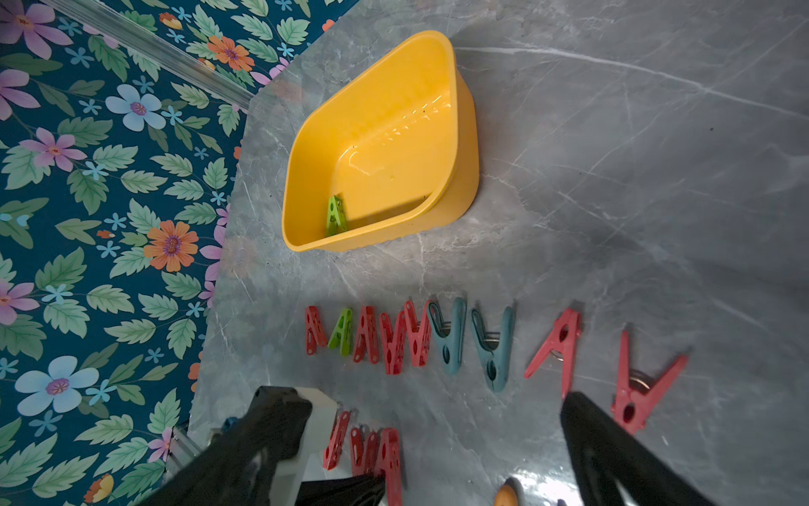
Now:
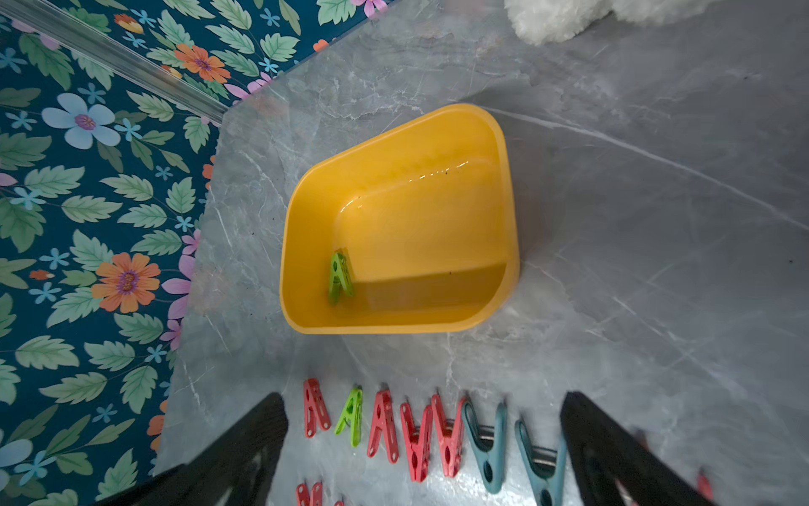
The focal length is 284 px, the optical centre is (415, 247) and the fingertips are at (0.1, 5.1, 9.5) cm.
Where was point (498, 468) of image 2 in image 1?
[455, 352]
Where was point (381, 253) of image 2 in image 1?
[369, 190]
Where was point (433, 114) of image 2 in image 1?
[401, 46]
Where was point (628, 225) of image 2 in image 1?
[573, 125]
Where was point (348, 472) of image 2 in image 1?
[339, 381]
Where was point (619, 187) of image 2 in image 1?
[567, 93]
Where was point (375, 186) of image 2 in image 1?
[366, 133]
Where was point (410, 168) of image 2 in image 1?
[392, 110]
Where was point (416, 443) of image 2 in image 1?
[391, 342]
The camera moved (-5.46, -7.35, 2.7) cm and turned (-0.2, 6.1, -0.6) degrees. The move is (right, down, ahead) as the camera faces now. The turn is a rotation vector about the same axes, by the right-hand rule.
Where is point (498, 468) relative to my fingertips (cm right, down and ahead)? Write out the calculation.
Match in image 1: (455, 352)
Lens distortion: small
Corrected for the turn = (455, 352) rotated by (0.2, -6.1, 0.6) degrees = (423, 350)
Disparity in y = 350 - 468 = -118 px
Pixels from centre = 350 - 247 = 103 px
Depth = (focal length * move down - pixels from centre * move ahead) / disparity = (284 * (-7.35) - 103 * 2.7) / (-118) = (-2087.4 - 278.1) / (-118) = -2365.5 / (-118) = 20.0 cm
Right of the camera: about 5.9 cm
Down from the camera: about 14.6 cm
From the fingertips = (right, down, depth) - fingertips = (5.9, 14.6, 20.0) - (0.1, 5.1, 9.5) = (5.8, 9.5, 10.5) cm
Between the fingers? no
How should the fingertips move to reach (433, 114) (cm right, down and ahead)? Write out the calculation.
Match in image 1: (401, 46)
Lens distortion: small, but non-square pixels can throw off triangulation
Estimated depth: about 23.6 cm
Right of the camera: about 1.5 cm
Down from the camera: about -10.2 cm
From the fingertips = (right, down, depth) - fingertips = (1.5, -10.2, 23.6) - (0.1, 5.1, 9.5) = (1.4, -15.3, 14.1) cm
Between the fingers? no
